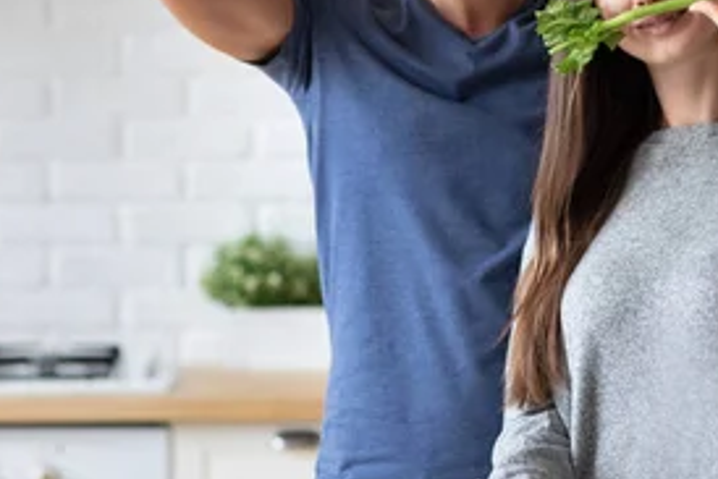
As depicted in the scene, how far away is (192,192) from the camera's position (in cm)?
500

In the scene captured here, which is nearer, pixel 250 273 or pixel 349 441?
pixel 349 441

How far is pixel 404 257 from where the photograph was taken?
2959 millimetres

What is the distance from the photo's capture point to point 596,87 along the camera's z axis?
276 cm

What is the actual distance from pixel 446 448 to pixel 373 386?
12 cm

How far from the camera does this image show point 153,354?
16.4 feet

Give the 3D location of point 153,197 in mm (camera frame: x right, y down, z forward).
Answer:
(-435, -89, 5002)

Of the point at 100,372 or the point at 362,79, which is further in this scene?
the point at 100,372

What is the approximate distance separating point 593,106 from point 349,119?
0.37 metres

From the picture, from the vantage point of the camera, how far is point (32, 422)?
14.4ft

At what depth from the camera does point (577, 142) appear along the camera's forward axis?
2757 mm

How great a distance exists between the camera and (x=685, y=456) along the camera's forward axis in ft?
8.47

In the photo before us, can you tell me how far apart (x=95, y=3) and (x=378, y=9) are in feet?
6.61

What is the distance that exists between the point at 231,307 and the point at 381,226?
75.2 inches

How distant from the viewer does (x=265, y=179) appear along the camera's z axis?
498 cm

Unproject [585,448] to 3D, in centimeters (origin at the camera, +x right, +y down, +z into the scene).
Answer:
(26, 24, 265)

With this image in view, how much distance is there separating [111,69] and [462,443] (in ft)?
7.30

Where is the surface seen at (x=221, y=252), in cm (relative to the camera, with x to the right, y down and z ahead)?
(-29, 3, 490)

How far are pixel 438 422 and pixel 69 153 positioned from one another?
221cm

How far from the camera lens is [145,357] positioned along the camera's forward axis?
4.97m

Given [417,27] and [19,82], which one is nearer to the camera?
[417,27]
